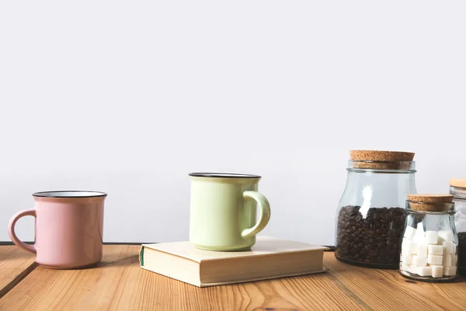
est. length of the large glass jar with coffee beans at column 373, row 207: 138 millimeters
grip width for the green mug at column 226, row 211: 85 millimeters
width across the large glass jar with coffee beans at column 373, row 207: 79 millimeters
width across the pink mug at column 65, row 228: 88 millimeters
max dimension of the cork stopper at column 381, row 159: 74 millimeters
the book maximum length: 197 millimeters
